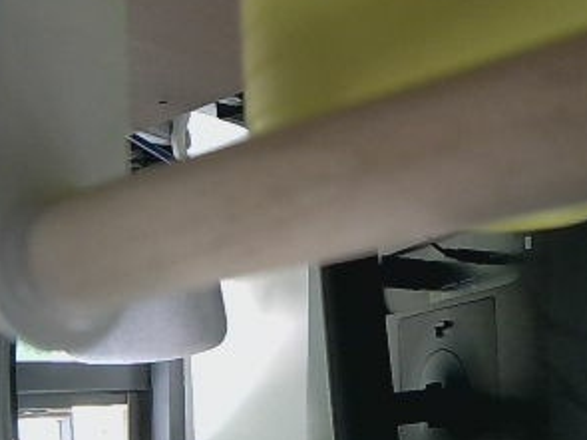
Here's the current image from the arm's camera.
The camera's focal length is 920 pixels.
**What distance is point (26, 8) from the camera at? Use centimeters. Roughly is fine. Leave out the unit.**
11

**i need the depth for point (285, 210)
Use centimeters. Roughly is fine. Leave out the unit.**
8

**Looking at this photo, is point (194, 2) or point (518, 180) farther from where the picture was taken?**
point (194, 2)

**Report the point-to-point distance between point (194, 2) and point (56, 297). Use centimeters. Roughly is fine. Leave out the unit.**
34

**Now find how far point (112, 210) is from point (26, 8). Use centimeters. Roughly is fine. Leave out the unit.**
3

